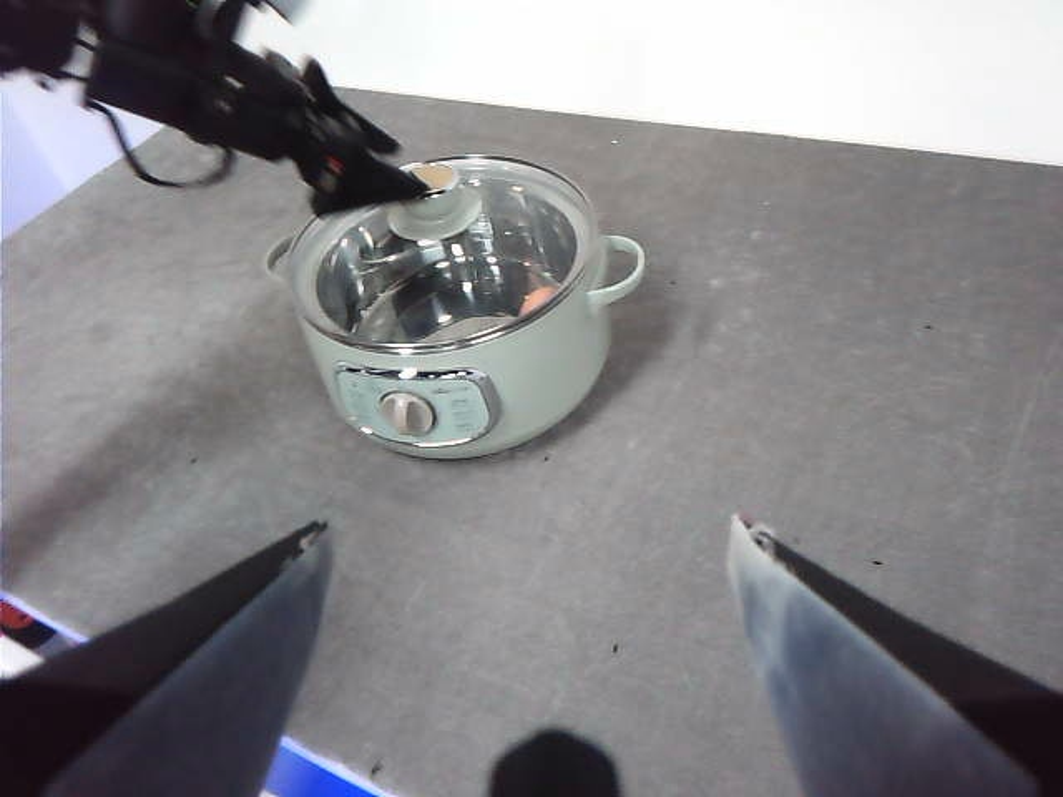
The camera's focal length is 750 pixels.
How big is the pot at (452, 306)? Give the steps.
Physical size ≈ 23.4 cm
Edges: (325, 381), (598, 233)
Apparent size = √((598 − 325)² + (381 − 233)²) = 311 px
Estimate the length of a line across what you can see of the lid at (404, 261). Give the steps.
Physical size ≈ 23.2 cm
Edges: (293, 282), (592, 226)
Apparent size = √((592 − 293)² + (282 − 226)²) = 304 px
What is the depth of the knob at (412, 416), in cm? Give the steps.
Physical size ≈ 3.8 cm
Edges: (389, 393), (426, 431)
Apparent size = √((426 − 389)² + (431 − 393)²) = 53 px
Distance from the camera = focal length × physical size / apparent size = 750 × 3.8 / 53 = 53.8 cm
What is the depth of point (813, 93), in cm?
84.3
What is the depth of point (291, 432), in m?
0.645
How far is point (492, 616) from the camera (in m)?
0.510
